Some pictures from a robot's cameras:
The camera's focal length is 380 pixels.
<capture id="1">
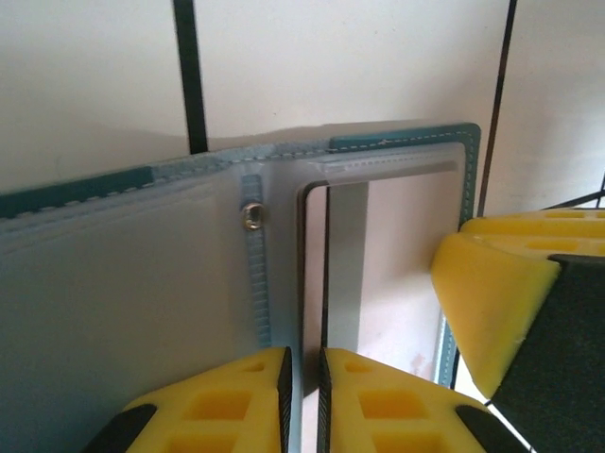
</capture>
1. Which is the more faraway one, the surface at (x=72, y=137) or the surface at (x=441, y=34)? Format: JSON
{"estimate": "surface at (x=441, y=34)"}
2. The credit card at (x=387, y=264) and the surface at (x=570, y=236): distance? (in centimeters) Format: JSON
{"estimate_cm": 5.0}
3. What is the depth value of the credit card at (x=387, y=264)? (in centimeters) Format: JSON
{"estimate_cm": 10.1}
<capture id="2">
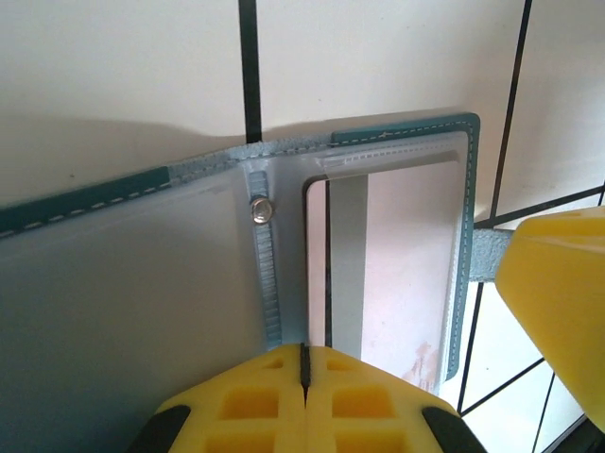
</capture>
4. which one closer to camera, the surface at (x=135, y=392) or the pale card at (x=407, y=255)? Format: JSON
{"estimate": "surface at (x=135, y=392)"}
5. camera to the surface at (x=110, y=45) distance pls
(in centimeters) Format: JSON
{"estimate_cm": 6.5}
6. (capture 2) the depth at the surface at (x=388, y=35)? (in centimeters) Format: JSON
{"estimate_cm": 9.5}
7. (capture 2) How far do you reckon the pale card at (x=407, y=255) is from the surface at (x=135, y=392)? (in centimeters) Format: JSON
{"estimate_cm": 7.7}
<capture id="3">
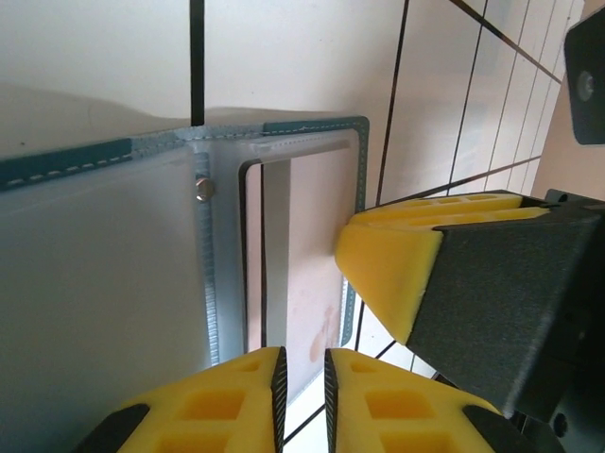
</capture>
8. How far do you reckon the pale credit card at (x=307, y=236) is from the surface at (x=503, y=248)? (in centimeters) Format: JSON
{"estimate_cm": 5.7}
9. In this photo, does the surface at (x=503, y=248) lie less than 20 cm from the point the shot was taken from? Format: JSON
{"estimate": true}
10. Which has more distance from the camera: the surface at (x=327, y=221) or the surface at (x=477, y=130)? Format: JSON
{"estimate": "surface at (x=477, y=130)"}
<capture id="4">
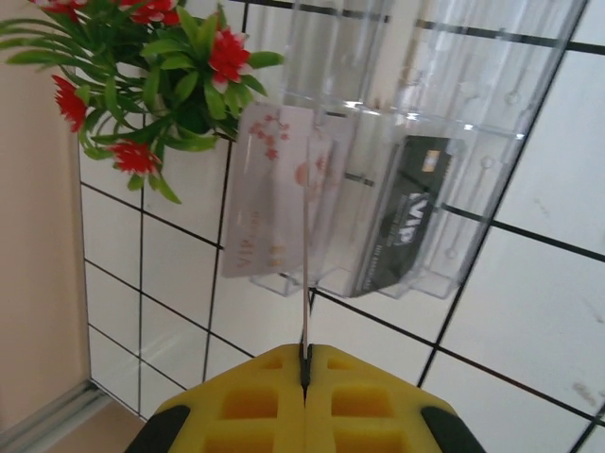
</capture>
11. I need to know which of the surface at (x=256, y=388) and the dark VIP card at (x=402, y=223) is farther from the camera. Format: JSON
{"estimate": "dark VIP card at (x=402, y=223)"}
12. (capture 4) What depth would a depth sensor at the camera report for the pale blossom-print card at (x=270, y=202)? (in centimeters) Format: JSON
{"estimate_cm": 17.9}
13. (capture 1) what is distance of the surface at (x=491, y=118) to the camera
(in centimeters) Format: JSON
{"estimate_cm": 12.2}
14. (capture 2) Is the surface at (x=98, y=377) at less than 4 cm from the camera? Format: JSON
{"estimate": false}
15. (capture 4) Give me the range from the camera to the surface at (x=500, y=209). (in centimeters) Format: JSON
{"estimate_cm": 22.3}
